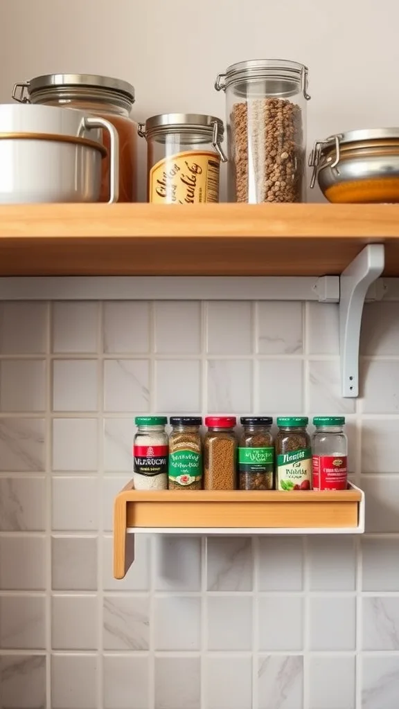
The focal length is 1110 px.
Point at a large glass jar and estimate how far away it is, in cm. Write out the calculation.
Position in the image: (264, 129)
Edges: (264, 60), (266, 201)
Span in the image = √((266 - 264)² + (201 - 60)²) = 141 px
Real span ≈ 19.7 cm
Distance from the camera = focal length × real span / span in the image = 1110 × 19.7 / 141 = 155.1 cm
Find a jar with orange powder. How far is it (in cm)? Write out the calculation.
Position in the image: (94, 104)
Edges: (55, 74), (136, 200)
Span in the image = √((136 - 55)² + (200 - 74)²) = 150 px
Real span ≈ 21.7 cm
Distance from the camera = focal length × real span / span in the image = 1110 × 21.7 / 150 = 160.6 cm
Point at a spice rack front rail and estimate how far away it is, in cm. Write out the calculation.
Position in the image: (231, 514)
Edges: (113, 521), (363, 506)
Span in the image = √((363 - 113)² + (521 - 506)²) = 250 px
Real span ≈ 35.7 cm
Distance from the camera = focal length × real span / span in the image = 1110 × 35.7 / 250 = 158.5 cm
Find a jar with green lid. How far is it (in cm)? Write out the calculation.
Position in the image: (293, 453)
Edges: (291, 416), (294, 489)
Span in the image = √((294 - 291)² + (489 - 416)²) = 73 px
Real span ≈ 10.7 cm
Distance from the camera = focal length × real span / span in the image = 1110 × 10.7 / 73 = 162.7 cm
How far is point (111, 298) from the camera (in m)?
1.75
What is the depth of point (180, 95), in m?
1.77
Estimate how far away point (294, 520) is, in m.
1.59
